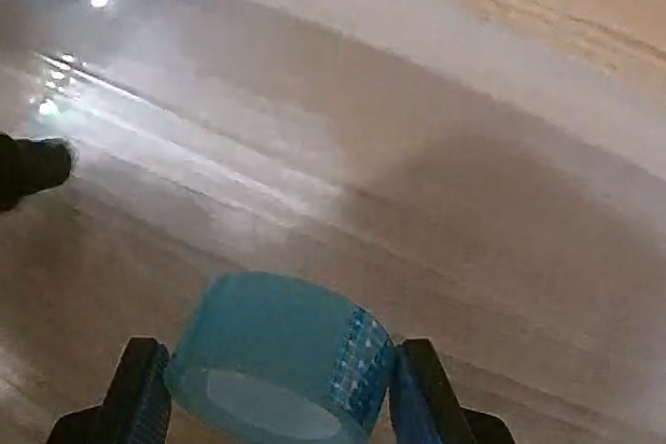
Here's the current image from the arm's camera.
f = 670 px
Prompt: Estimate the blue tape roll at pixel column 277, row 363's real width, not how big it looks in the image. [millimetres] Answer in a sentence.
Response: Width-wise, the blue tape roll at pixel column 277, row 363 comes in at 36 mm.

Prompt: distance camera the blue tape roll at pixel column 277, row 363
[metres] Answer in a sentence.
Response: In camera coordinates, the blue tape roll at pixel column 277, row 363 has a depth of 0.103 m.

